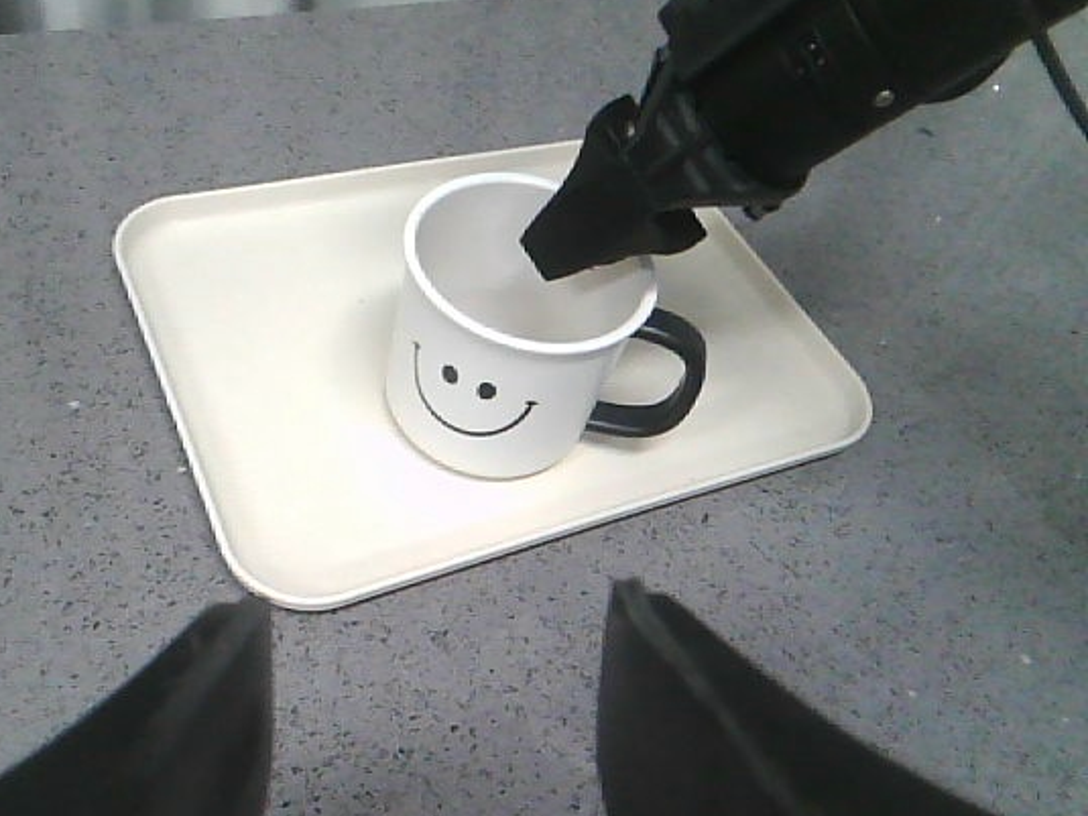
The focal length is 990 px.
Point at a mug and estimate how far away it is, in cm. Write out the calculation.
Location: (503, 357)
Edge pixels: (398, 312), (705, 350)
Span in the image = sqrt((705 - 398)^2 + (350 - 312)^2) = 309 px
Physical span: about 11.7 cm
Distance = focal length * physical span / span in the image = 990 * 11.7 / 309 = 37.5 cm
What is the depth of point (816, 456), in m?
0.434
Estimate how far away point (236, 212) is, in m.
0.474
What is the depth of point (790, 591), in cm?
40.1
